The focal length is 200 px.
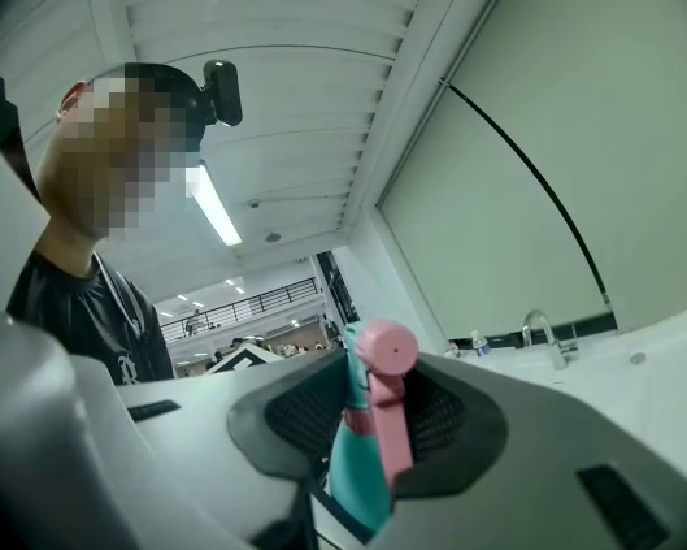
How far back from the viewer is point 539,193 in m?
0.817

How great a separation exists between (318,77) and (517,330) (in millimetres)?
2701

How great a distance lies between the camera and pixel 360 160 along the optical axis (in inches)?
84.96

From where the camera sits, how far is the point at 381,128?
1596 millimetres

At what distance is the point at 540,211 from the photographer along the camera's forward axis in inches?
33.63

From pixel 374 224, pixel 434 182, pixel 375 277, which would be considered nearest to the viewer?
pixel 434 182

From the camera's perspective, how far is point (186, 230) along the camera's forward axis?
2.161m

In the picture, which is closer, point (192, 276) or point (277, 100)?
point (277, 100)

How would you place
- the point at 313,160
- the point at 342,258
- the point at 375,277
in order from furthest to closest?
the point at 342,258
the point at 375,277
the point at 313,160

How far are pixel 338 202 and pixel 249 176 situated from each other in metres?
1.388

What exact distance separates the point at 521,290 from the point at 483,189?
864 millimetres

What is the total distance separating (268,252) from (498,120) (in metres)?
3.600

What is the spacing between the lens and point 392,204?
238.1 centimetres

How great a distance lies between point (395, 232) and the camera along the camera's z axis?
2561mm

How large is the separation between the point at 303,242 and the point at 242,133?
2.291 meters

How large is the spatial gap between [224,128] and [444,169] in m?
1.949

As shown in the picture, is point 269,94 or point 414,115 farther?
point 414,115

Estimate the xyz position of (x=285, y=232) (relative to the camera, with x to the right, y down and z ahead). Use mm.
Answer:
(-958, -682, 3103)

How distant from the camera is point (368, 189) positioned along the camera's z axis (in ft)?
7.722

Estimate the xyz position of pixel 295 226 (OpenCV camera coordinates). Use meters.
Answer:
(-0.785, -0.764, 3.085)

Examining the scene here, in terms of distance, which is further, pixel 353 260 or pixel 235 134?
pixel 353 260

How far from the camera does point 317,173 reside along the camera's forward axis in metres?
2.177

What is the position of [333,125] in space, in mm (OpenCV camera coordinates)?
(-136, -1452, 1606)
